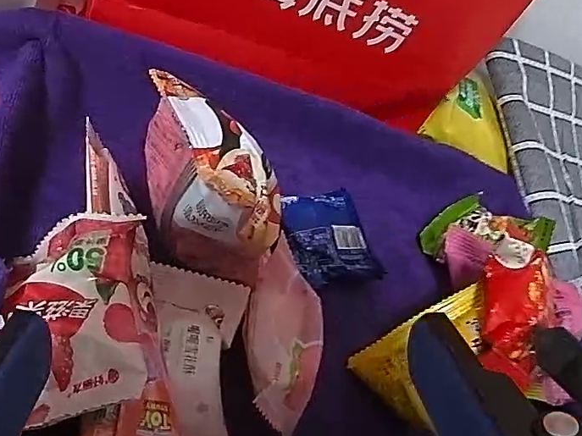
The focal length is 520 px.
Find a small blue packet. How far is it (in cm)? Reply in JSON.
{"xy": [325, 238], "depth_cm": 23.8}
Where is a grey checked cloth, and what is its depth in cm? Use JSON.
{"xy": [579, 138], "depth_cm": 39.9}
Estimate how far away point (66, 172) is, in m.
0.223
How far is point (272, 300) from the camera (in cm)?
18.4
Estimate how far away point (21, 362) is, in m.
0.091
